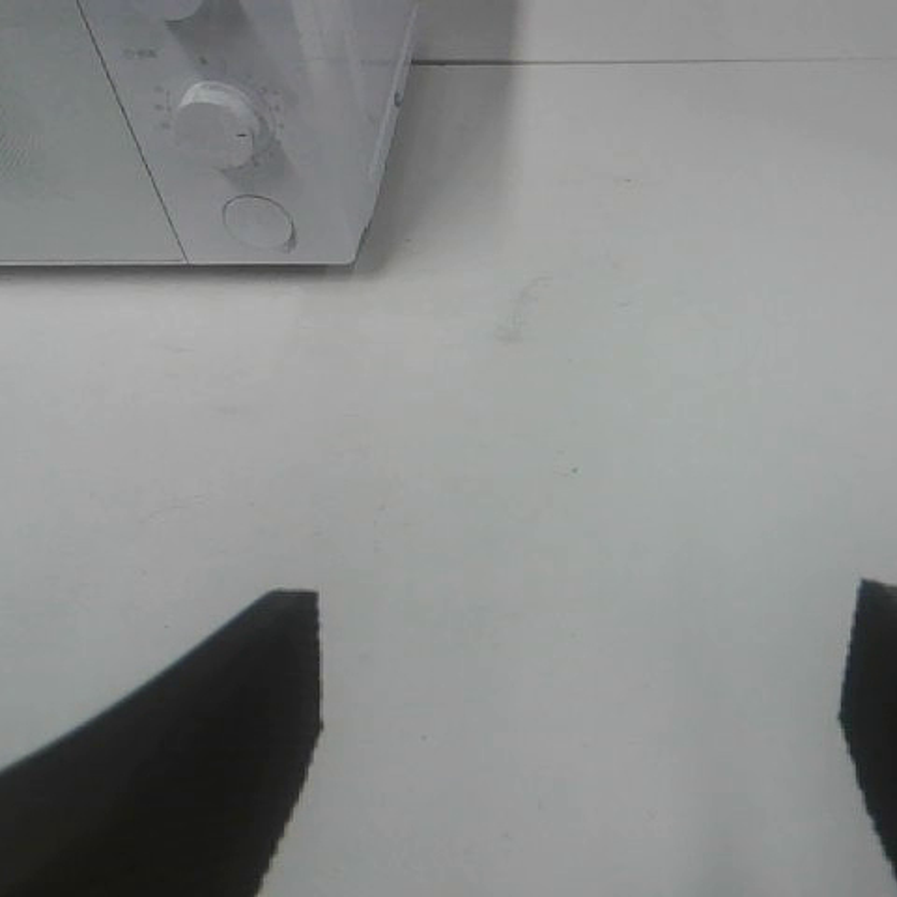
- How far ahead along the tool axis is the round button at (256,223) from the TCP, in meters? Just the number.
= 0.399
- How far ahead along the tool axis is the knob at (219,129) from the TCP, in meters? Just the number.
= 0.355
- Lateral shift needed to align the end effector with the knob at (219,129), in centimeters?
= left by 16.1
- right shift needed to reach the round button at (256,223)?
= No
